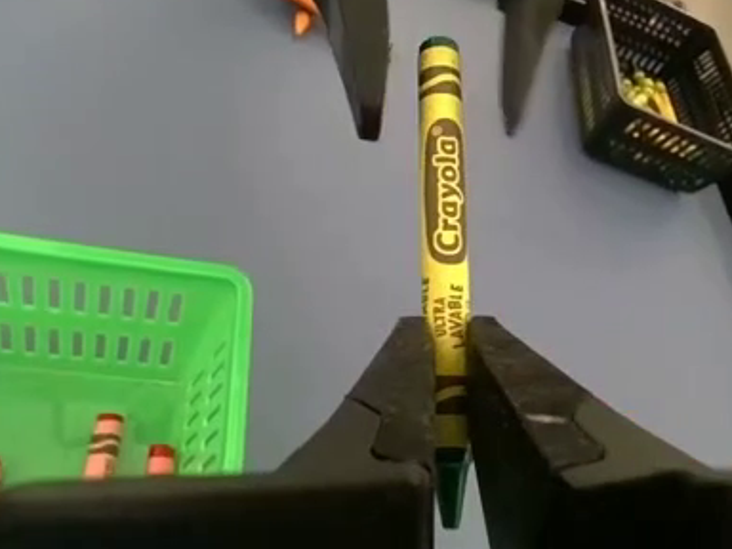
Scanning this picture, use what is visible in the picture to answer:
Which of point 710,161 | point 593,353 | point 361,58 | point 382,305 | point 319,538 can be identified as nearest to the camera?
point 319,538

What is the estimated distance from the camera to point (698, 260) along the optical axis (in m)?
0.376

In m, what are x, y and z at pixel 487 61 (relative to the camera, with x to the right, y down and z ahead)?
(0.083, -0.145, 0.415)

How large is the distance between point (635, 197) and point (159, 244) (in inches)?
11.50

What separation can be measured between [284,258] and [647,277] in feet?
0.695

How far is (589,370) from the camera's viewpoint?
0.298 metres

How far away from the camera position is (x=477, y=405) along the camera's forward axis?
0.090 meters

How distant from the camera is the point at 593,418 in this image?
0.226 ft

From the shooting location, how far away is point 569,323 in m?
0.310

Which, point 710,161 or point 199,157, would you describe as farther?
point 710,161

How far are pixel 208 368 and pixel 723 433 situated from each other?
25.7cm

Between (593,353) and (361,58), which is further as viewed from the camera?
(593,353)

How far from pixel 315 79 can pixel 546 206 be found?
0.150 m

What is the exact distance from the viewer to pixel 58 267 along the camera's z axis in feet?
0.595

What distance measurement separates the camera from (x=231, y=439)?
166 millimetres

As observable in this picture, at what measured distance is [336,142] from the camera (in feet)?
1.054

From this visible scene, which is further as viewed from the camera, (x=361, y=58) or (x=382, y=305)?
(x=382, y=305)

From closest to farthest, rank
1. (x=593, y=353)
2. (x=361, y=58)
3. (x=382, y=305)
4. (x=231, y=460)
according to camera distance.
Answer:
(x=361, y=58)
(x=231, y=460)
(x=382, y=305)
(x=593, y=353)

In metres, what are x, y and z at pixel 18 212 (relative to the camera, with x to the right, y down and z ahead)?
(-0.133, -0.024, 0.240)

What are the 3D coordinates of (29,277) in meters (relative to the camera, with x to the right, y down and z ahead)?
(-0.098, 0.001, 0.183)

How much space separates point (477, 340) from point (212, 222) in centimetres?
19.6

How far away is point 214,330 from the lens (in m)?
0.199

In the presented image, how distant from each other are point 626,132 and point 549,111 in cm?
5.8
